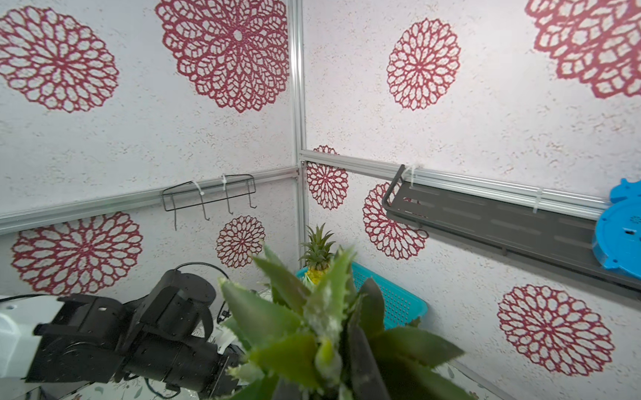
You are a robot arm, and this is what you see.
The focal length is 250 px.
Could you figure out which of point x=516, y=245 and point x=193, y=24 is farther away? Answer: I'd go with point x=193, y=24.
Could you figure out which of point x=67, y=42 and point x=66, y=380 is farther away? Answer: I'd go with point x=67, y=42.
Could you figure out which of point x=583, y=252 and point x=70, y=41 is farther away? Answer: I'd go with point x=70, y=41.
